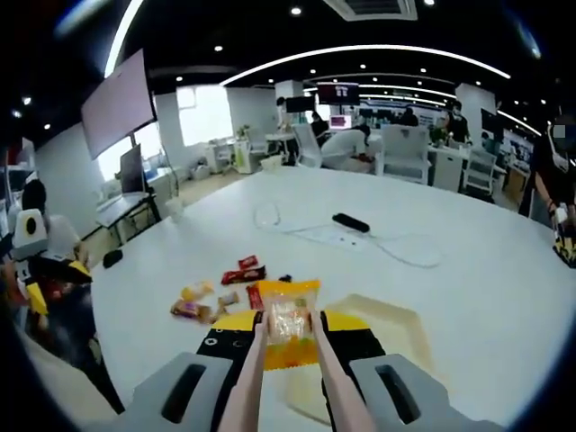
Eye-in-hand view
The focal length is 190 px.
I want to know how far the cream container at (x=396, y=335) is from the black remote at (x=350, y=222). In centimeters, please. 32.8 cm
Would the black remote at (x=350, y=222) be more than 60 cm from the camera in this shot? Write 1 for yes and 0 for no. 0
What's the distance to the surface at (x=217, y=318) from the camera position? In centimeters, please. 28.5 cm
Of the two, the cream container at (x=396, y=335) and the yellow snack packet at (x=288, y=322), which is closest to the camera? The yellow snack packet
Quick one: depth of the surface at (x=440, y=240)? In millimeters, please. 399 mm
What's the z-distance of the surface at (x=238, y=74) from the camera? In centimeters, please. 376.9 cm
